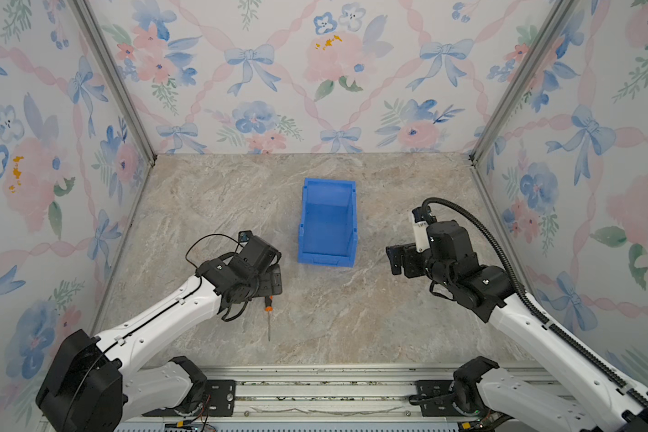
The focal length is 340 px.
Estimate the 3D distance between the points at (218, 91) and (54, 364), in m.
0.82
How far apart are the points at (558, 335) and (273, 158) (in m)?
0.93
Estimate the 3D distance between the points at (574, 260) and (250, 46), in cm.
99.6
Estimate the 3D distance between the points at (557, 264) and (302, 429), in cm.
73.7
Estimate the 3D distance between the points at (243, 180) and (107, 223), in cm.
42.6
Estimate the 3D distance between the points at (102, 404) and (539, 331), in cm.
57.9
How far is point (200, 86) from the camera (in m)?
1.04
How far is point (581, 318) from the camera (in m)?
0.81
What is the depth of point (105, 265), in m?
0.99
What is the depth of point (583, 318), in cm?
80.4
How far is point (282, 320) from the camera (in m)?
0.87
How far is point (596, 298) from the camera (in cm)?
76.7
